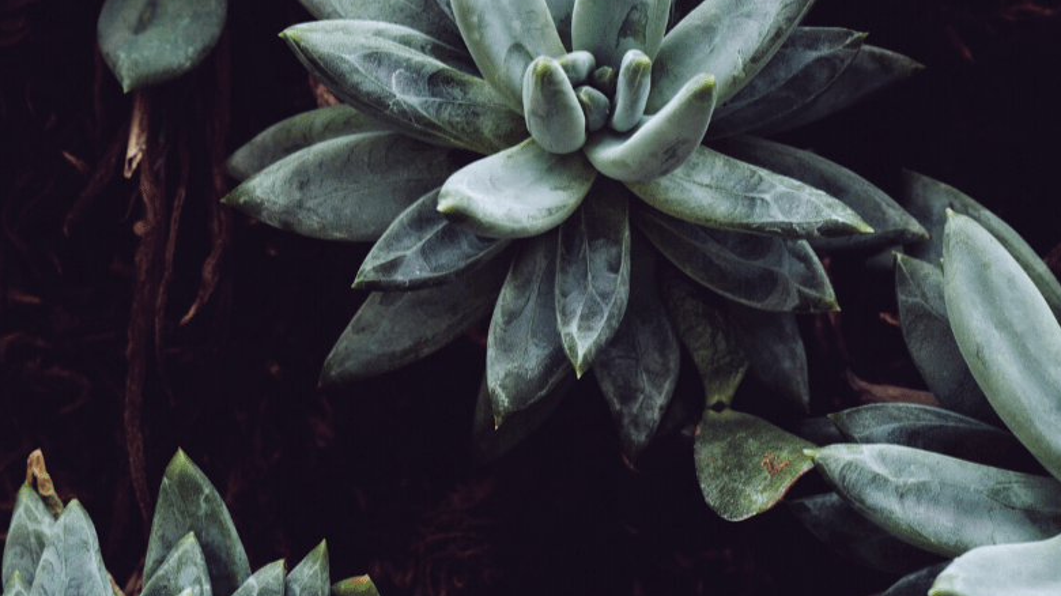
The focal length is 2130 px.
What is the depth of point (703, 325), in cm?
41.3
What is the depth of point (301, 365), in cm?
45.3
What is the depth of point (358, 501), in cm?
45.6
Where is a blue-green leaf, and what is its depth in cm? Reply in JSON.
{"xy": [1009, 342], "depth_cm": 37.9}
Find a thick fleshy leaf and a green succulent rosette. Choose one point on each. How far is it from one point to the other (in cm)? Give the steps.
Thick fleshy leaf: at (948, 498), depth ≈ 37.3 cm
Green succulent rosette: at (569, 109), depth ≈ 37.8 cm
Gap in the image plane ≈ 9.6 cm
Depth gap = 37.8 − 37.3 = 0.5 cm
Straight-line distance = √(gap in the image plane² + depth gap²) = √(9.6² + 0.5²) = 9.6 cm
